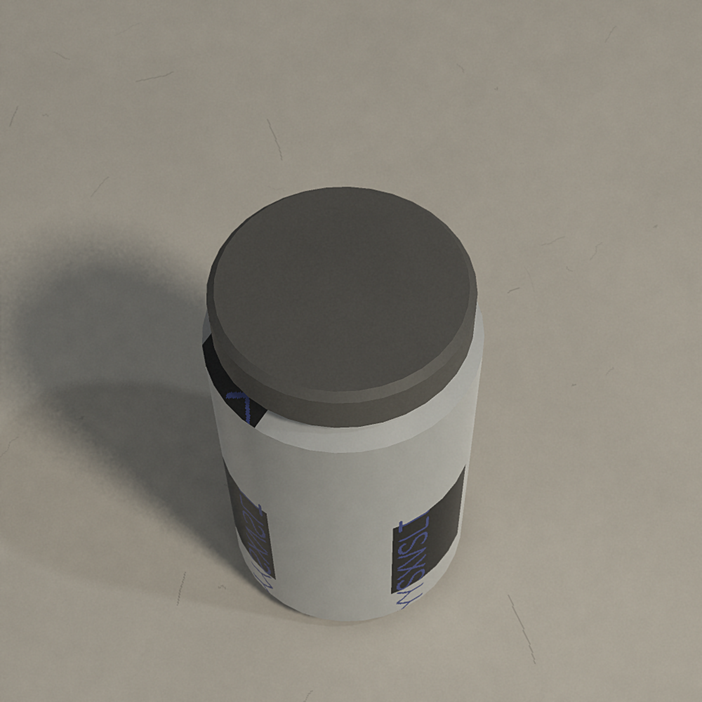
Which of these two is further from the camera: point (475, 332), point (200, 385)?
point (200, 385)

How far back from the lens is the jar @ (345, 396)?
12.1 inches

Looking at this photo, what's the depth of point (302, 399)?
12.2 inches

